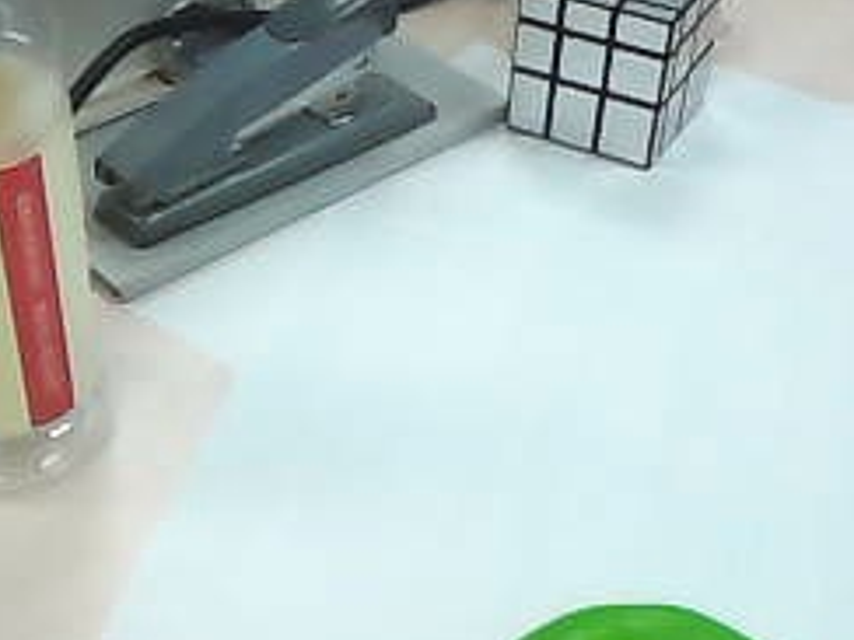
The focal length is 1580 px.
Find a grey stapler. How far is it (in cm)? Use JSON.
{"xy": [292, 99], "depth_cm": 54.4}
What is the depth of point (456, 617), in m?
0.421
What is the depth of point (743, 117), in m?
0.601
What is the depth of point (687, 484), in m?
0.459
